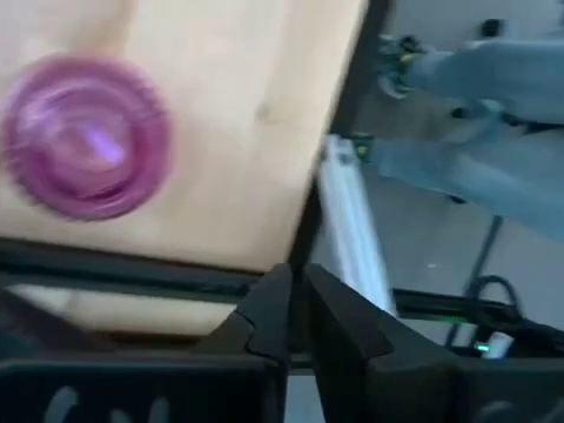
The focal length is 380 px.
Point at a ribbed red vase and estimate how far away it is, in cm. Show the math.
Pixel: (85, 128)
Opposite edges: (84, 56), (84, 220)
Size in the image = 220 - 56 = 164 px
True size ≈ 5.6 cm
Depth = focal length * true size / size in the image = 380 * 5.6 / 164 = 13.0 cm
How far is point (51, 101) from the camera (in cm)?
12.0
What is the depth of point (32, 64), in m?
0.192
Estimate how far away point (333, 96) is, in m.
0.266
